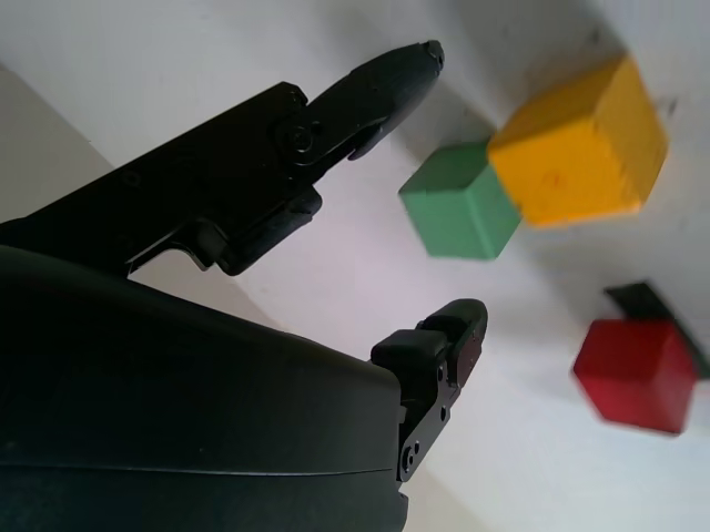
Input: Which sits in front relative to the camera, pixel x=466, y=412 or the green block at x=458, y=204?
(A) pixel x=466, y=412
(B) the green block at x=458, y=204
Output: (B)
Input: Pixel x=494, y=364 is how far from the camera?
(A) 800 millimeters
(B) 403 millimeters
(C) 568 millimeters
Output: (B)
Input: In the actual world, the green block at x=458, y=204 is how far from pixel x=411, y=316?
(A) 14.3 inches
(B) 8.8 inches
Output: (B)
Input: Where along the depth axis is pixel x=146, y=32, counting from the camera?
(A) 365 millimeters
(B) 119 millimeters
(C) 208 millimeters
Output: (A)
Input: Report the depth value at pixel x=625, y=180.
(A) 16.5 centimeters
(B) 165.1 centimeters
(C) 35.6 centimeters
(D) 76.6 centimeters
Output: (A)
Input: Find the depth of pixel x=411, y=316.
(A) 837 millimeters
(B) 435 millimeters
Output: (B)
